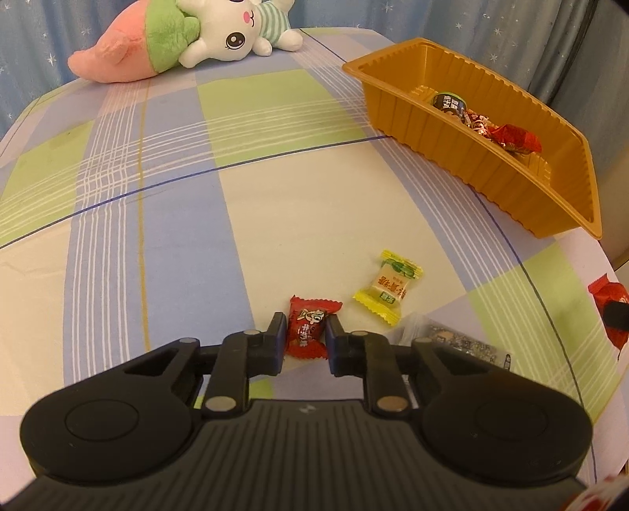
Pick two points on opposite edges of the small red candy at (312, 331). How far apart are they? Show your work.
Real size ≈ 3.3 cm
Edge pixels: (309, 358), (316, 299)
Apparent size = sqrt((316 - 309)^2 + (358 - 299)^2) = 59 px
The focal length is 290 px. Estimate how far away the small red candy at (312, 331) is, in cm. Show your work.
Distance = focal length * real size / apparent size = 290 * 3.3 / 59 = 16.2 cm
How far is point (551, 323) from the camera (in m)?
0.173
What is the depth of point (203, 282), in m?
0.183
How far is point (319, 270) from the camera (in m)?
0.193
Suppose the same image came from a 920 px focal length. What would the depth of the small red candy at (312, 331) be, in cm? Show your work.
Distance = focal length * real size / apparent size = 920 * 3.3 / 59 = 51.5 cm
